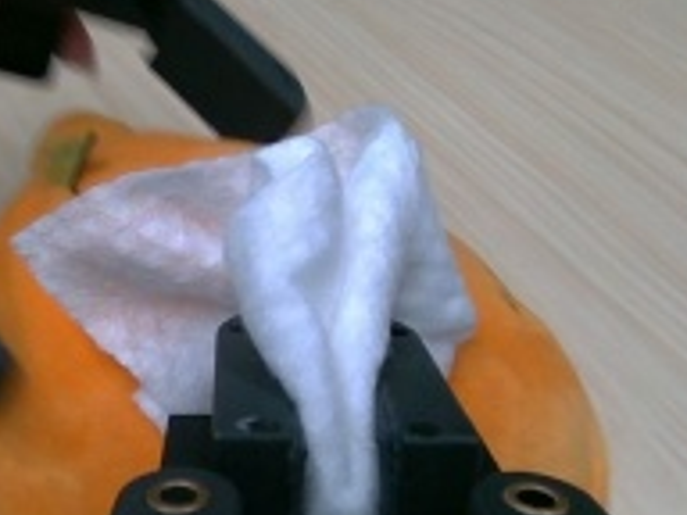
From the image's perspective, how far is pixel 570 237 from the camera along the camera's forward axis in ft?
0.965

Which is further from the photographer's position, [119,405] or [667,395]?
[667,395]

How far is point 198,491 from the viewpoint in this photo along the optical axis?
0.066 meters

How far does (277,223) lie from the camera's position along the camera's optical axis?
0.089 m

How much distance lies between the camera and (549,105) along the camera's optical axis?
35.1 cm

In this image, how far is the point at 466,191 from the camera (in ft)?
1.007

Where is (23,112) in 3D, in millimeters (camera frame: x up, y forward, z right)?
(62, 320, -136)

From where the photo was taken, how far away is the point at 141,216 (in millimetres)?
106

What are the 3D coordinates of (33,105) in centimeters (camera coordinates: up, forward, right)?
(6.6, 32.3, -13.3)

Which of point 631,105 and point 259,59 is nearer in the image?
point 259,59

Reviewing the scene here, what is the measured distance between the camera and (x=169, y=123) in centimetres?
32.2

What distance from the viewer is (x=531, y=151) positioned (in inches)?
12.85

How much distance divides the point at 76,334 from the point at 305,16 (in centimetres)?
30.3

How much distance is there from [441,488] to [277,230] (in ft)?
0.109

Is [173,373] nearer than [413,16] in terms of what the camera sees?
Yes

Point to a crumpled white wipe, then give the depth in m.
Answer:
[316, 270], 0.089 m

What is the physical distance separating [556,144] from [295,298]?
0.266 meters

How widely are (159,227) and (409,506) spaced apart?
0.174ft
